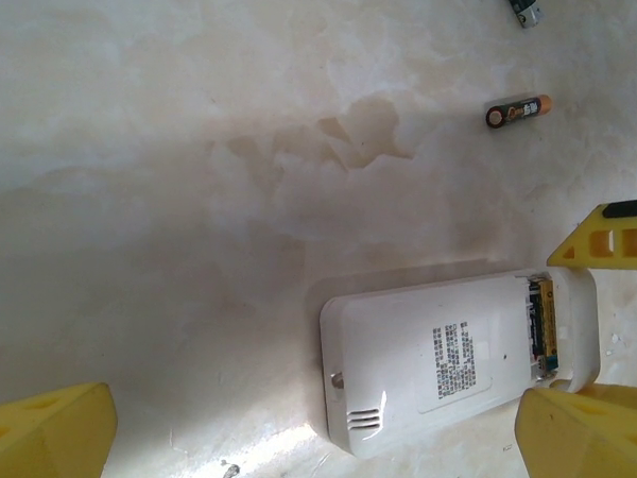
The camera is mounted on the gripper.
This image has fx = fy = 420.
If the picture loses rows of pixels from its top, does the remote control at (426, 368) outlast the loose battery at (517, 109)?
yes

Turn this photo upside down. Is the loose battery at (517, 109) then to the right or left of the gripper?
left

